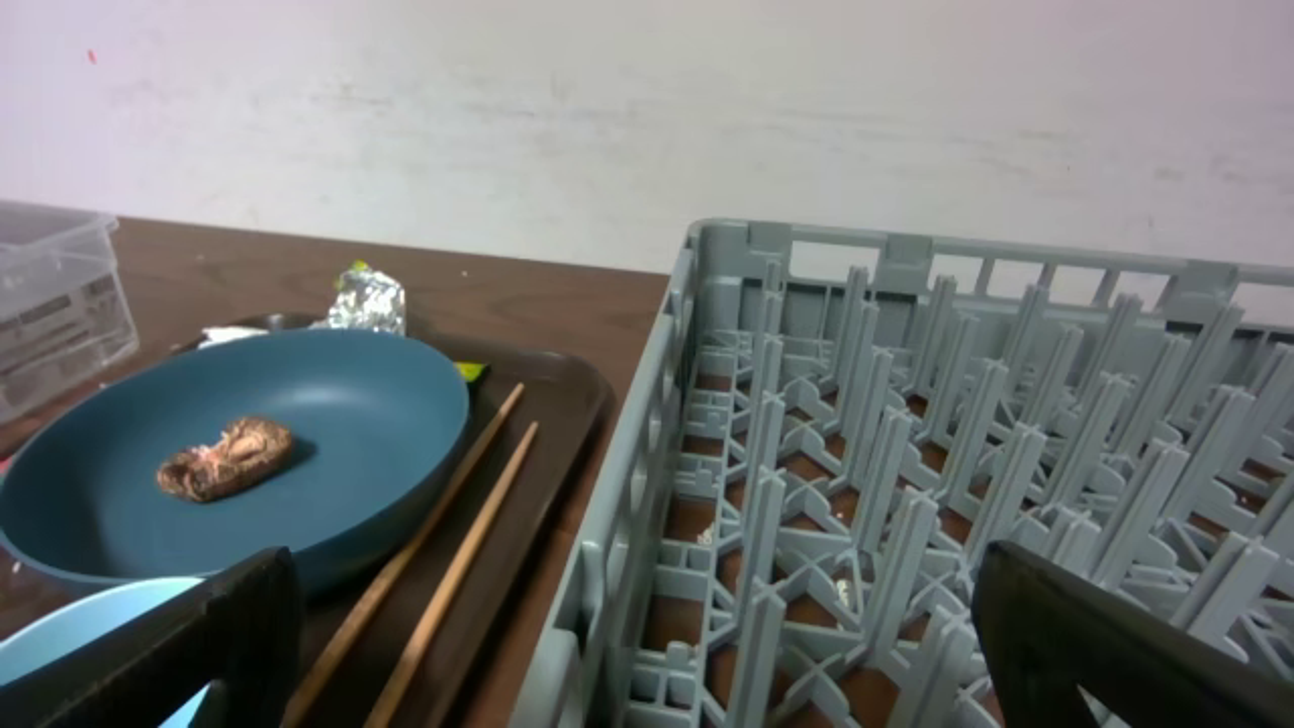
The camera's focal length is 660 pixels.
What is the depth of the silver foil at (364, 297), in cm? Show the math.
Real size ≈ 4.8 cm
Edge pixels: (339, 295), (405, 302)
Size in the image = √((405 − 339)² + (302 − 295)²) = 66 px
Distance from the camera = focal length × real size ÷ size in the image = 660 × 4.8 ÷ 66 = 48.0 cm
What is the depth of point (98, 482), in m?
0.323
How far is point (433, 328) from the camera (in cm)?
51.4
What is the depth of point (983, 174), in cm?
53.0
